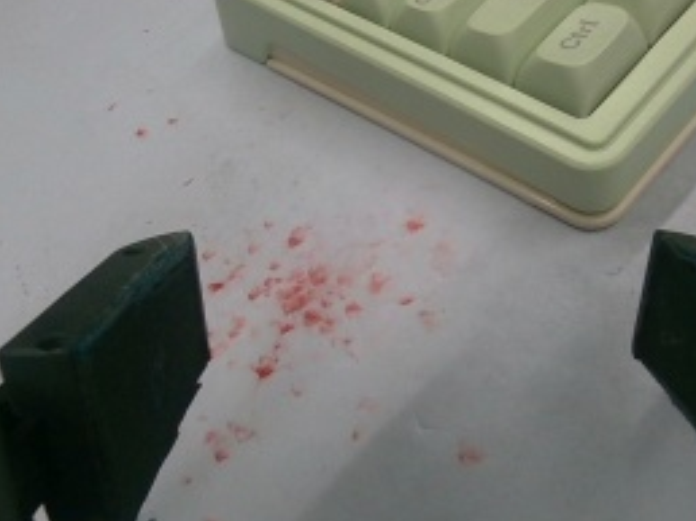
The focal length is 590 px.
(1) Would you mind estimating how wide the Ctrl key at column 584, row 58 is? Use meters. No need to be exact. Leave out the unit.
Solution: 0.02
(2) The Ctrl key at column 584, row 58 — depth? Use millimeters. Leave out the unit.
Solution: 115
